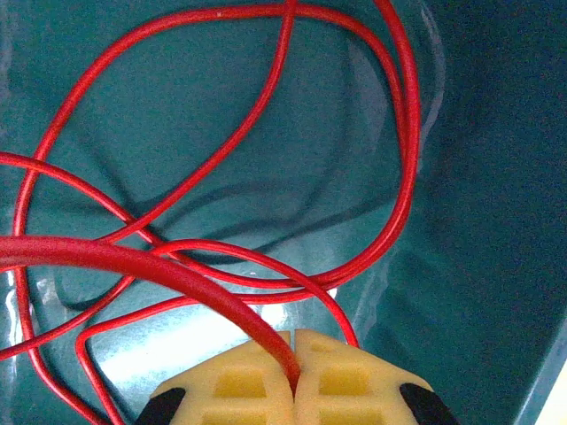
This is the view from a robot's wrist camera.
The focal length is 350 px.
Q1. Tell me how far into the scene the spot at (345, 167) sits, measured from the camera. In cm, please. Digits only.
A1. 12.1

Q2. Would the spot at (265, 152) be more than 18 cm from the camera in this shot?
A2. no

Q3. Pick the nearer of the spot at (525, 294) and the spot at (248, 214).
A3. spot at (525, 294)

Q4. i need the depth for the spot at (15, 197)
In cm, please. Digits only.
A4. 11.2

